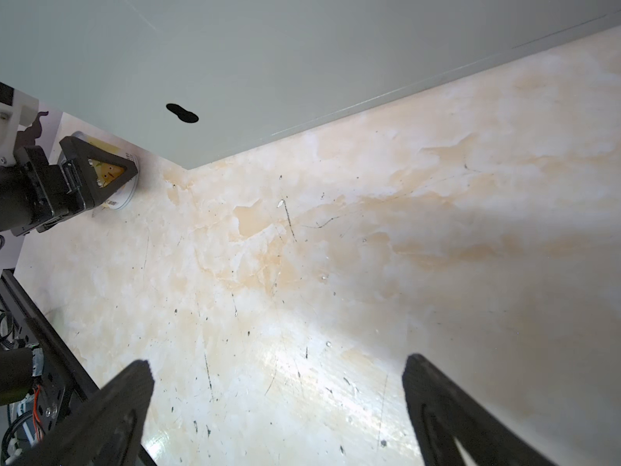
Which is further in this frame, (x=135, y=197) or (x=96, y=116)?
(x=135, y=197)

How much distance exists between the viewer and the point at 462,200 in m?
0.16

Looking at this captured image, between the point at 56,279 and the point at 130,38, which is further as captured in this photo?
the point at 56,279

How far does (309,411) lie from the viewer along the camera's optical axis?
0.575ft

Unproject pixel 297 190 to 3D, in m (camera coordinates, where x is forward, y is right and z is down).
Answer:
(0.204, -0.012, -0.032)

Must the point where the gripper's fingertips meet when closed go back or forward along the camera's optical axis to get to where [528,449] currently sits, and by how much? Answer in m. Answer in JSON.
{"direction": "back", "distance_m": 0.031}

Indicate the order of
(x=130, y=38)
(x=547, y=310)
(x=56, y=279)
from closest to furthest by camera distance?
(x=130, y=38) < (x=547, y=310) < (x=56, y=279)

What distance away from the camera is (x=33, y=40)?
0.366 ft

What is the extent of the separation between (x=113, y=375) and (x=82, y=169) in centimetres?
20.8

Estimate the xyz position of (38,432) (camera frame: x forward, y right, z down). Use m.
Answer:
(0.275, -0.319, 0.220)

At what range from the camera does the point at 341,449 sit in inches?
6.50

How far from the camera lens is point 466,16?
0.13 m

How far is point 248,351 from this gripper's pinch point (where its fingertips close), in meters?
0.12

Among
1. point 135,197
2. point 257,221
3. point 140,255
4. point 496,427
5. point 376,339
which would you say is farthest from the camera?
point 135,197

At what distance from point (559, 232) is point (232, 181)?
21.6 centimetres

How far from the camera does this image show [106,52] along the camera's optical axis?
122 mm

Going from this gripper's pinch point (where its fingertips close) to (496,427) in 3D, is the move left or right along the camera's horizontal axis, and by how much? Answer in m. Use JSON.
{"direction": "right", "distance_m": 0.057}

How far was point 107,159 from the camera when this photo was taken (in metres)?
0.26

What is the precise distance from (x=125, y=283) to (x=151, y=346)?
8.4 centimetres

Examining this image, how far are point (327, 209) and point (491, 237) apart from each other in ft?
0.31

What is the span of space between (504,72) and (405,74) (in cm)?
5.2

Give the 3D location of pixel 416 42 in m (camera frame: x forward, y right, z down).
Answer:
(0.143, 0.055, -0.095)

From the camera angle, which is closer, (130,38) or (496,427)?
(496,427)

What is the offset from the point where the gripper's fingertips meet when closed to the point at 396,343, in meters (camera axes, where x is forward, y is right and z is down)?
(0.066, 0.062, 0.013)

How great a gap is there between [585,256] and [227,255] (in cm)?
21.6

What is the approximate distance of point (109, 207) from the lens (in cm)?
30.7

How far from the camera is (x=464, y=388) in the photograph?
0.480 feet
